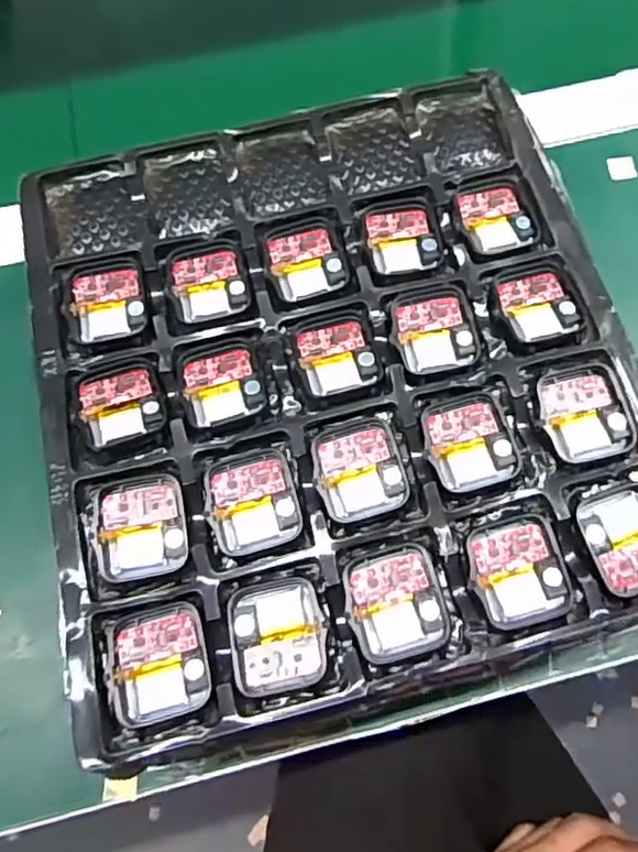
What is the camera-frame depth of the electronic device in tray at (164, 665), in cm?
25.7
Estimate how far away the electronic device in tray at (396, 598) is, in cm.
26.3
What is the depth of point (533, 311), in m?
0.31
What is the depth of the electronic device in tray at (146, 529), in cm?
27.6
